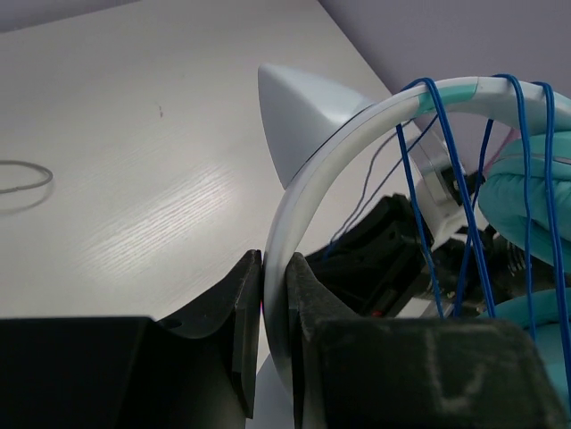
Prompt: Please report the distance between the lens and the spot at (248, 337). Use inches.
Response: Approximately 3.8 in.

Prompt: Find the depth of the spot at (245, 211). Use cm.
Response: Maybe 52.2 cm.

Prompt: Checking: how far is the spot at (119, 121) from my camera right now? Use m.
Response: Estimated at 0.486 m.

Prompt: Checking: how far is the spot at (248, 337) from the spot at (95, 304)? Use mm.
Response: Around 384 mm.

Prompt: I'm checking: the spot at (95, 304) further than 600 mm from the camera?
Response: no

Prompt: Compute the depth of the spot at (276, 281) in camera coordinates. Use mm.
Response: 123 mm from the camera.

